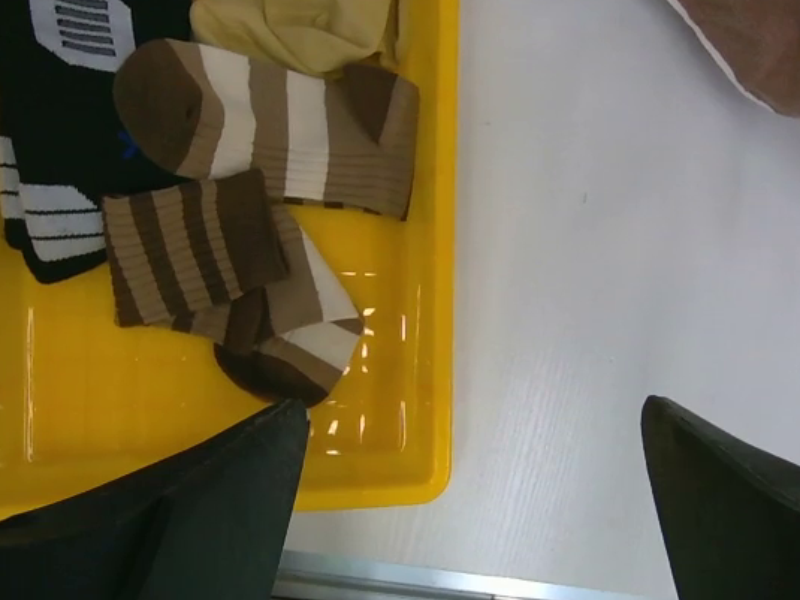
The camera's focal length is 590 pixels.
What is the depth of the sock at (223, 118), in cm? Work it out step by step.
True span ≈ 15.9 cm
Endpoints: (116, 104), (414, 145)
Span in pixels = √((414 − 116)² + (145 − 104)²) = 301 px
Distance from the camera = focal length × true span / span in pixels = 590 × 15.9 / 301 = 31.2 cm
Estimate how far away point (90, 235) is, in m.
0.309
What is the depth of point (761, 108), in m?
0.455
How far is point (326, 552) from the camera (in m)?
0.378
